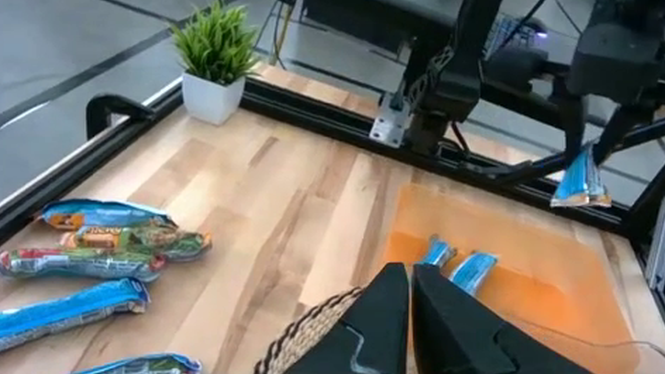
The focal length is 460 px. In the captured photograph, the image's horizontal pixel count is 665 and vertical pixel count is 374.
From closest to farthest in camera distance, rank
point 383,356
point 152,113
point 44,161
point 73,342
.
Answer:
point 383,356, point 73,342, point 152,113, point 44,161

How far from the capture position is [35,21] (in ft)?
8.356

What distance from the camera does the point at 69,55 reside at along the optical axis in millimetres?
2359

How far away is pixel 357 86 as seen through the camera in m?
2.838

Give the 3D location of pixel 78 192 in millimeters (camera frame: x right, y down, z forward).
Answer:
(-266, 6, 498)

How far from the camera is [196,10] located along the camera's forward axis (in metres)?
3.163

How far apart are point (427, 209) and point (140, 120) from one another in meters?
0.387

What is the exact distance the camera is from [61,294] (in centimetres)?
40.2

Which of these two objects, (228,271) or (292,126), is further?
(292,126)

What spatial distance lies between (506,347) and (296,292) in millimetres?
411

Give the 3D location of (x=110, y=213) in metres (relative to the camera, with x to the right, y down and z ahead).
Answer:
(-0.215, 0.027, 0.460)

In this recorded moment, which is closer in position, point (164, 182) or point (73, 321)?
point (73, 321)

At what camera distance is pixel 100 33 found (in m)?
2.603

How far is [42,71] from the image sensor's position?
219.4 centimetres

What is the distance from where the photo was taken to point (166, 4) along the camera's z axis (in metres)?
3.107

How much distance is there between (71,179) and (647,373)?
26.08 inches

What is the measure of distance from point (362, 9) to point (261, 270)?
67.2 centimetres

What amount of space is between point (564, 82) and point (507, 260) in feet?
0.869

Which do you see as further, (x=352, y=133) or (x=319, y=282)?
(x=352, y=133)

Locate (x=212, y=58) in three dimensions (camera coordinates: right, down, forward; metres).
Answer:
(-0.156, -0.168, 0.617)

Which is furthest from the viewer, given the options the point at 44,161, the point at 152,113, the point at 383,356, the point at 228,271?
the point at 44,161

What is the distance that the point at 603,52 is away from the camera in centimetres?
31.0

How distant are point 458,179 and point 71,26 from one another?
8.612 feet
